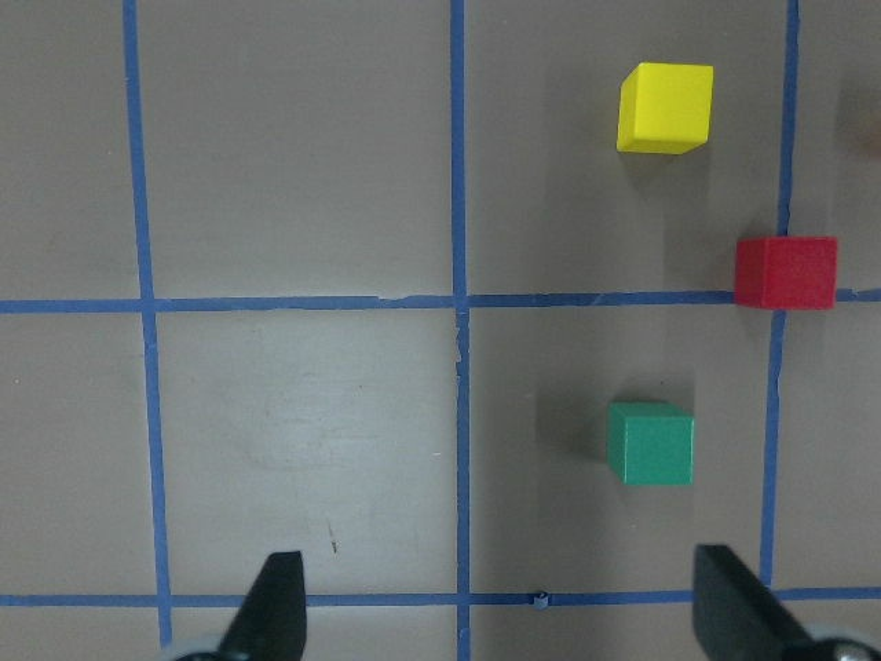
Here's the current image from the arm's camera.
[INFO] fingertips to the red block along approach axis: 283 mm
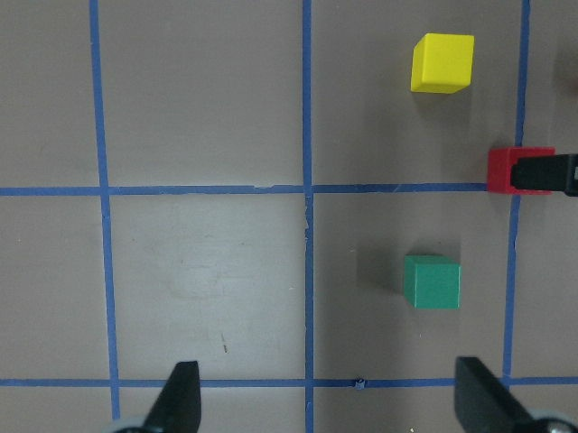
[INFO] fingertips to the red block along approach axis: 299 mm
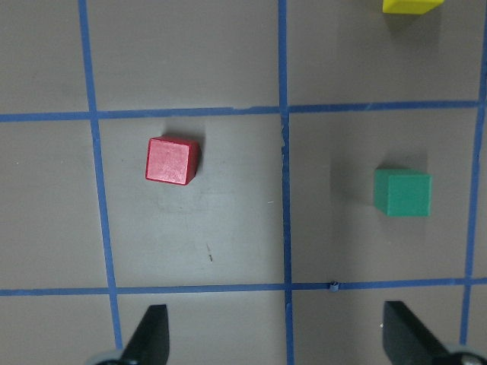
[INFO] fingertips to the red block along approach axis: 243 mm
